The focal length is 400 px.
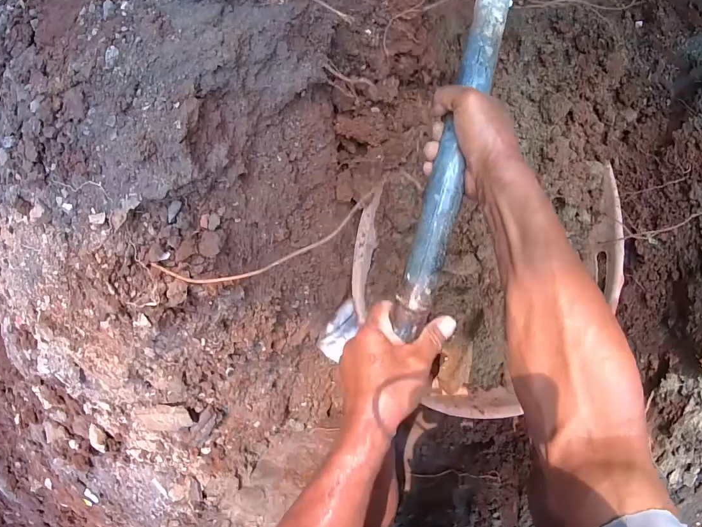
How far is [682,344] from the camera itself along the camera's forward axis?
0.412 metres

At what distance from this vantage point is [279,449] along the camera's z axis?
64.8cm

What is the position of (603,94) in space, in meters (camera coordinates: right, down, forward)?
(0.358, -0.254, 0.444)

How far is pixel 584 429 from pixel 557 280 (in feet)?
0.338

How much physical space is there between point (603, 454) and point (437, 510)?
0.487 meters

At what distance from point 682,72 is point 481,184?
428mm

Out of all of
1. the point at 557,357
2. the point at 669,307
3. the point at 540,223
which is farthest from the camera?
the point at 669,307

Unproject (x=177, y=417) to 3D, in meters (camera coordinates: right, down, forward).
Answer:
(-0.258, 0.220, 0.505)

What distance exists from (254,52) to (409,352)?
1.025ft

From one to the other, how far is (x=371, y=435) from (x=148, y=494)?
51.0 cm

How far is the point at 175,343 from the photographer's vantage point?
456 millimetres

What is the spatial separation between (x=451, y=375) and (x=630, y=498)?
41.0 cm

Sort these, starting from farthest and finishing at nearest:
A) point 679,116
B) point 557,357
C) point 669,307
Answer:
point 669,307 > point 679,116 > point 557,357

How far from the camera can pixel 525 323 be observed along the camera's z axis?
25.5 cm

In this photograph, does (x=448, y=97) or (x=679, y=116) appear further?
(x=679, y=116)

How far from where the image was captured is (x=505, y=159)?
0.282 meters

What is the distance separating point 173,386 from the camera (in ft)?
1.613

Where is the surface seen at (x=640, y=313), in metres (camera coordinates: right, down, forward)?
(0.466, 0.070, 0.506)

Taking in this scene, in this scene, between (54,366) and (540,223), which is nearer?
(540,223)

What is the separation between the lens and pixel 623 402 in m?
0.201

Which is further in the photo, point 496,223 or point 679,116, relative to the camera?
point 679,116

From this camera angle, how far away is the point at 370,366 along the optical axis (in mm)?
317

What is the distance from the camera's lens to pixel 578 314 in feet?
0.754
